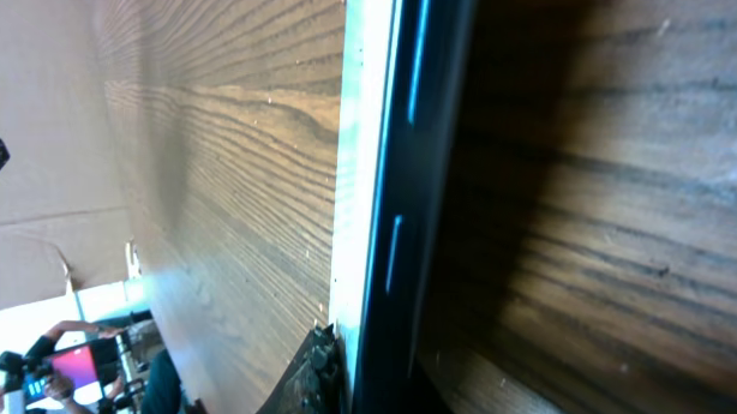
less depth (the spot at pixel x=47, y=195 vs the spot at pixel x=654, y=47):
spot at pixel x=654, y=47
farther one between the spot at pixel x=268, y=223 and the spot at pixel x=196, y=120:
spot at pixel x=196, y=120
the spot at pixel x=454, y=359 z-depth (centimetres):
10.4
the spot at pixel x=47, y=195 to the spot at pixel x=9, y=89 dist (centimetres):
18.1
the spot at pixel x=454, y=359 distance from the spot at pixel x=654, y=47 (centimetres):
8.2
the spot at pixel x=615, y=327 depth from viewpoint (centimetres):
7.0
